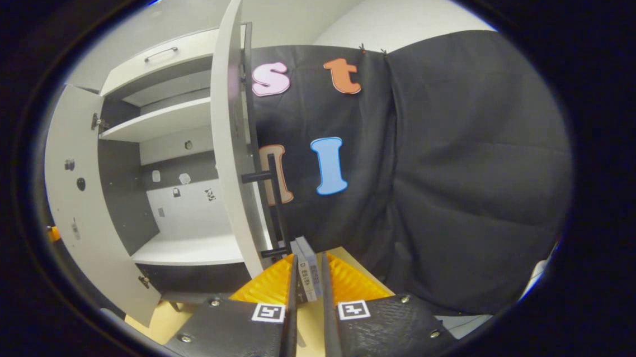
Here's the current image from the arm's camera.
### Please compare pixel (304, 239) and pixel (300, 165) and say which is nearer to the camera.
Pixel (304, 239).

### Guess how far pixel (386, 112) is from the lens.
85 cm.

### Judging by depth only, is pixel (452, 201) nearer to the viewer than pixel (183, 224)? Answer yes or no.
No.

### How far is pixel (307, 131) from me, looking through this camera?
80 cm.

